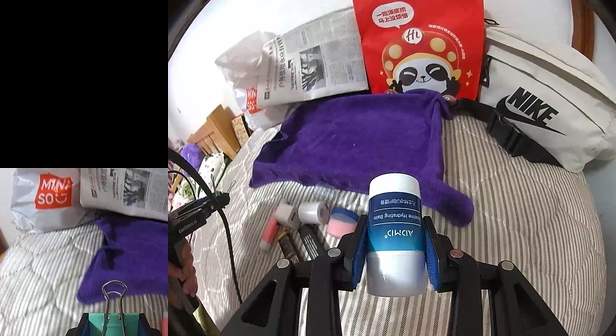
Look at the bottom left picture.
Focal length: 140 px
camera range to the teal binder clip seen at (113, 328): 9cm
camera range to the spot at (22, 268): 28cm
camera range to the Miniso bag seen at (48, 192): 28cm
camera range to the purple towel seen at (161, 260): 26cm
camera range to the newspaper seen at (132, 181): 30cm
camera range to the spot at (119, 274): 20cm
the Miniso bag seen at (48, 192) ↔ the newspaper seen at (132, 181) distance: 19cm
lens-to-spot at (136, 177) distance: 29cm
